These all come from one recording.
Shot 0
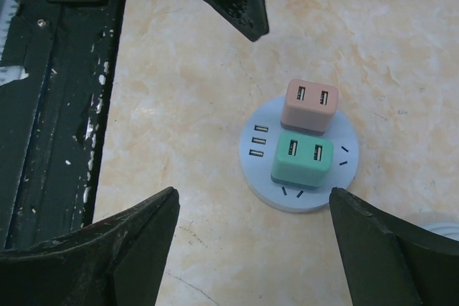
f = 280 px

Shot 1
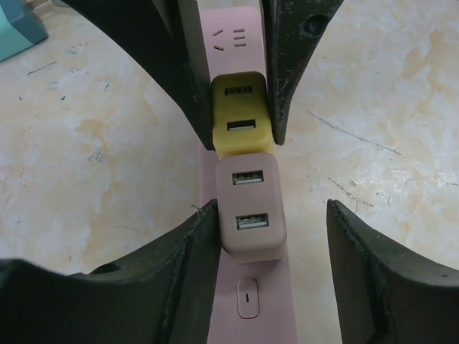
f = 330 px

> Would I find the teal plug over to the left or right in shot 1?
Left
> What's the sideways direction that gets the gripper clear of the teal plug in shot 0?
Left
